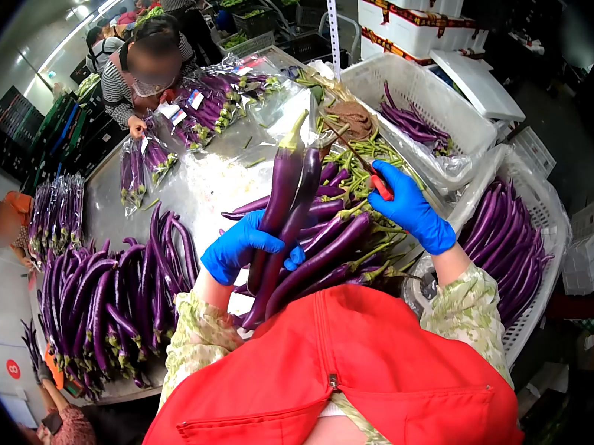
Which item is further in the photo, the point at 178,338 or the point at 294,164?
the point at 178,338

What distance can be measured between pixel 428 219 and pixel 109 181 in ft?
3.893

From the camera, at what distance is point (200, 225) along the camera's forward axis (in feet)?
2.053

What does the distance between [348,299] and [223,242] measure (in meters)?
0.212

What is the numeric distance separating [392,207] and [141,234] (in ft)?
2.531

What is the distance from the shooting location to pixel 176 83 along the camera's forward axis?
0.733 meters

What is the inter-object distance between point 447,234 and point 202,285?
0.368 m

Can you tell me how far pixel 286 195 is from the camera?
0.886 ft

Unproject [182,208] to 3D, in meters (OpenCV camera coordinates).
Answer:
(-0.366, -0.046, 0.664)

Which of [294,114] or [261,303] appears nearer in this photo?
[261,303]

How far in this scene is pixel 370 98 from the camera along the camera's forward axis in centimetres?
97.7

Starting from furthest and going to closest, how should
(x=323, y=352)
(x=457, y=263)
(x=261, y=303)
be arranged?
1. (x=261, y=303)
2. (x=457, y=263)
3. (x=323, y=352)

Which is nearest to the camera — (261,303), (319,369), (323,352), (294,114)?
(319,369)

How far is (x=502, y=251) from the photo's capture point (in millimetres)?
420

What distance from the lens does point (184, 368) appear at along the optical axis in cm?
23.7

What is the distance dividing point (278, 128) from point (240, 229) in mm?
511

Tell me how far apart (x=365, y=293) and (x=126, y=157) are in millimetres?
985

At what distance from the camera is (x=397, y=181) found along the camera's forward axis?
293mm

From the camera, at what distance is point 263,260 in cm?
31.9

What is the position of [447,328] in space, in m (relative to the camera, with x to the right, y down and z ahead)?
(0.237, 0.167, 0.271)

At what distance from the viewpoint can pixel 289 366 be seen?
19.7cm

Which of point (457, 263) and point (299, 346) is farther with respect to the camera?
point (457, 263)

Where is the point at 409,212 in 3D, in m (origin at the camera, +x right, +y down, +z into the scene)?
(0.155, -0.014, 0.288)
